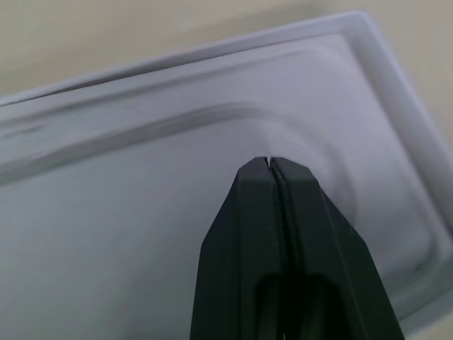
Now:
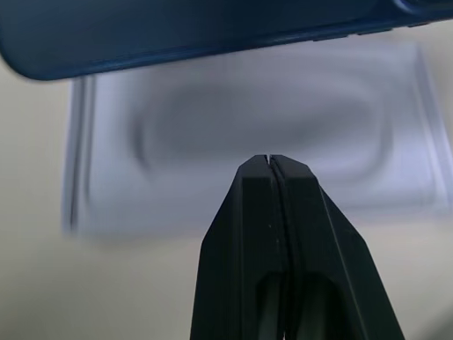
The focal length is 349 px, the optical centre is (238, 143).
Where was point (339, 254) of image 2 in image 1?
on the gripper
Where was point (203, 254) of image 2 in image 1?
on the gripper
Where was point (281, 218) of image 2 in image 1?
on the gripper
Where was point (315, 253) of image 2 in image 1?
on the gripper
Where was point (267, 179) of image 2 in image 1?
on the gripper
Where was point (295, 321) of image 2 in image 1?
on the gripper
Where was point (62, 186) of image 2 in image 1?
out of view
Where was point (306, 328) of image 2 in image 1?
on the gripper
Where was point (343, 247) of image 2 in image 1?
on the gripper
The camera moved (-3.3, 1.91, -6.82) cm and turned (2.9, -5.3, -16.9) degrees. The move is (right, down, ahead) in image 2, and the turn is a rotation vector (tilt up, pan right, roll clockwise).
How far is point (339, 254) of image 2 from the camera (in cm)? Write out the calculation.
Match in image 1: it moves with the camera, so can't triangulate
Depth ≈ 6.0 cm
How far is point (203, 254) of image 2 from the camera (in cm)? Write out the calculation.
Match in image 1: it moves with the camera, so can't triangulate
Depth ≈ 6.3 cm
